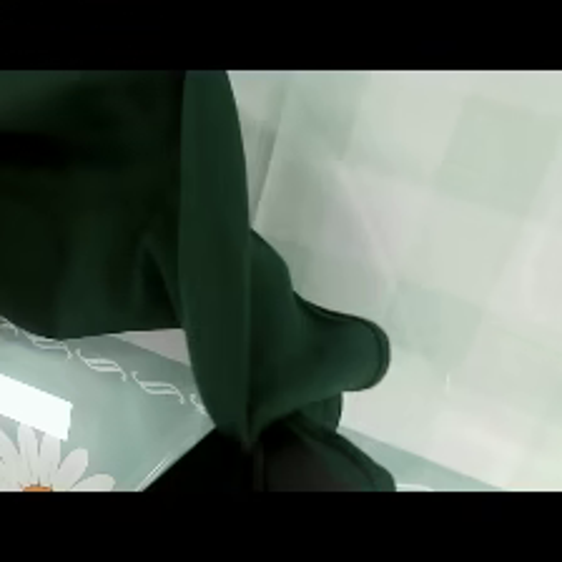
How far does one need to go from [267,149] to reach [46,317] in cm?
14.3

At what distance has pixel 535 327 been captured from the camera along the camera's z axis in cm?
24.9

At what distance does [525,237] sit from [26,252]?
0.764 ft

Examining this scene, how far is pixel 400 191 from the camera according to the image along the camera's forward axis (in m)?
0.248

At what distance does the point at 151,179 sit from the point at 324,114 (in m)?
0.086

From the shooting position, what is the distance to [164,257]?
0.916 feet

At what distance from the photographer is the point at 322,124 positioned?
249 millimetres

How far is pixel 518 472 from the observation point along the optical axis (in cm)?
26.9

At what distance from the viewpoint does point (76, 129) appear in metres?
0.272

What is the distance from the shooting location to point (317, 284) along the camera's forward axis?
272 mm

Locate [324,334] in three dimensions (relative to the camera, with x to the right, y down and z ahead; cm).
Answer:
(3.6, 1.0, 25.7)

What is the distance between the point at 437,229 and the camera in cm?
24.9

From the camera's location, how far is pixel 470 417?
0.269m

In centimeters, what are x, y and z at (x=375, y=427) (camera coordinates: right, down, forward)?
(6.5, 5.7, 28.5)

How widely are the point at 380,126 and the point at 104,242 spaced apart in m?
0.141

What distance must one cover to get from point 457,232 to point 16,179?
21.0cm

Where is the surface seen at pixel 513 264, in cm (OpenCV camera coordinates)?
(11.4, -2.0, 24.4)
